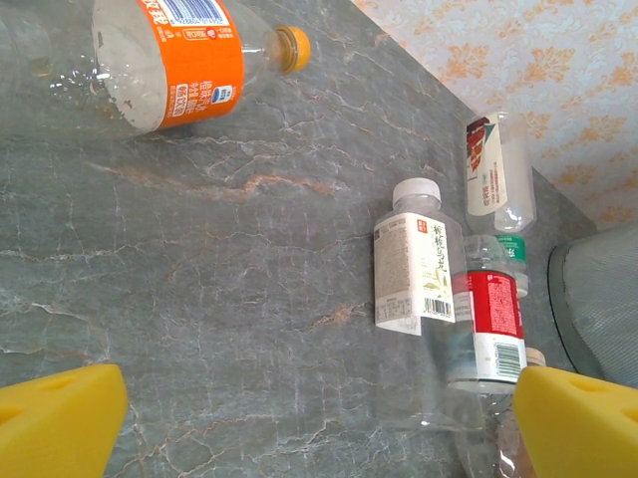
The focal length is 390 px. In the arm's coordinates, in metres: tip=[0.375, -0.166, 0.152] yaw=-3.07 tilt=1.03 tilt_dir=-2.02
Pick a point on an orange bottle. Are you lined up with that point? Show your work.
Orange bottle: pixel (170, 51)
Spot straight below the gripper: (145, 393)
Offset right in the picture ~ -0.031 m (measured in the arm's xy plane; from this camera angle, the point appears right of the landing spot)
Offset up in the picture ~ 0.149 m
Picture right, in the arm's axes = (cos(yaw), sin(yaw)) = (cos(-3.07), sin(-3.07)) = (-0.997, -0.072)
Picture up, in the arm's axes = (-sin(yaw), cos(yaw)) = (0.072, -0.997)
Move = offset right * picture right + offset up * picture up = -0.031 * (-0.997, -0.072) + 0.149 * (0.072, -0.997) = (0.042, -0.146) m
Goal = tip + move = (0.375, -0.166) + (0.042, -0.146) = (0.417, -0.312) m
Distance to move = sqrt(0.042**2 + (-0.146)**2) = 0.152 m
Lined up (within 0.02 m)? 0.152 >= 0.02, so no
